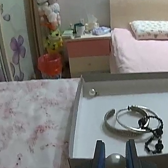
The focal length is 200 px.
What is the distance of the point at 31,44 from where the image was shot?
2155 millimetres

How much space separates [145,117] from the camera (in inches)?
10.93

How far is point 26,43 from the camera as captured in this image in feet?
6.651

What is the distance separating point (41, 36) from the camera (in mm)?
2209

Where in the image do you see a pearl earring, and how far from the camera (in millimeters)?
[115, 163], 112 millimeters

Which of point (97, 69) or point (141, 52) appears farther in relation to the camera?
point (97, 69)

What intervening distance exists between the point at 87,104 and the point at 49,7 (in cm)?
186.6

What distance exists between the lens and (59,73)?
206.0 cm

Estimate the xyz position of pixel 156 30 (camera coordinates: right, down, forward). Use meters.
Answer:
(0.667, -0.512, 1.733)

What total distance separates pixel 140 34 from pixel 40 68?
3.451 ft

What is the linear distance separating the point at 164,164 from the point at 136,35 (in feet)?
5.663

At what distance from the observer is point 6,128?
12.03 inches

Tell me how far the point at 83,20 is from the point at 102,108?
2.026m

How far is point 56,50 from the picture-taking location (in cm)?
214.5

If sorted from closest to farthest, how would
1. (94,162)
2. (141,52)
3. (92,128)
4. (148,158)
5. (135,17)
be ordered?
(94,162)
(148,158)
(92,128)
(141,52)
(135,17)

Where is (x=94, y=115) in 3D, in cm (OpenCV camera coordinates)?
(1.7, 5.1, 31.5)

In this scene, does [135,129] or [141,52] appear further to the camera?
[141,52]

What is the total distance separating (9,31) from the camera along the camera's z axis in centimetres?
162.7
